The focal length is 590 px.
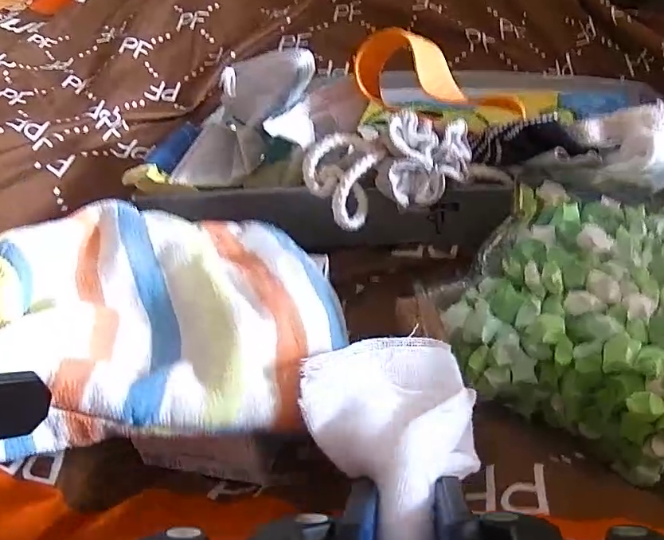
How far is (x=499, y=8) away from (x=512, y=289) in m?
0.494

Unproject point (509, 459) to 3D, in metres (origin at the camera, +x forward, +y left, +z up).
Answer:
(0.191, -0.061, -0.065)

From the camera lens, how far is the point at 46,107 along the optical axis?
503 millimetres

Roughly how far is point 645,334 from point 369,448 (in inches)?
4.38

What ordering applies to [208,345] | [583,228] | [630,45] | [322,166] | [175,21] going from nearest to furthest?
1. [208,345]
2. [583,228]
3. [322,166]
4. [630,45]
5. [175,21]

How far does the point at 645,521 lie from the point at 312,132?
0.253 metres

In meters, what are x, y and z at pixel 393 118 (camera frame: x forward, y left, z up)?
(0.256, -0.026, 0.068)

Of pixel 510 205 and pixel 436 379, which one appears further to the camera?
pixel 510 205

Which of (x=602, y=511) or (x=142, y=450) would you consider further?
(x=142, y=450)

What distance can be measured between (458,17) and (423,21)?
0.039 metres

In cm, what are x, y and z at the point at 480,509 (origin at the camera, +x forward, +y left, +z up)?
(17.3, -4.7, -7.6)

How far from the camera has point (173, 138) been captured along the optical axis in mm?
387

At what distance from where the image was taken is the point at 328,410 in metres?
0.154

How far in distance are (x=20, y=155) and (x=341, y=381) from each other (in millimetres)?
372

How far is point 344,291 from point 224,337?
99 millimetres

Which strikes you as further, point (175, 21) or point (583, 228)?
point (175, 21)

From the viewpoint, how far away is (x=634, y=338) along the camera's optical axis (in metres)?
0.184

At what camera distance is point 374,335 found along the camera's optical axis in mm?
244

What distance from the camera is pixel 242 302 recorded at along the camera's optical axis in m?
0.197

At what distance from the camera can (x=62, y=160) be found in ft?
1.329

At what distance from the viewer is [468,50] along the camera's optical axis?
55.7 centimetres

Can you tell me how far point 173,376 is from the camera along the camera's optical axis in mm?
174

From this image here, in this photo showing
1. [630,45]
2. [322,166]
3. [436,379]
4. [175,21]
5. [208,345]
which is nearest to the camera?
[436,379]
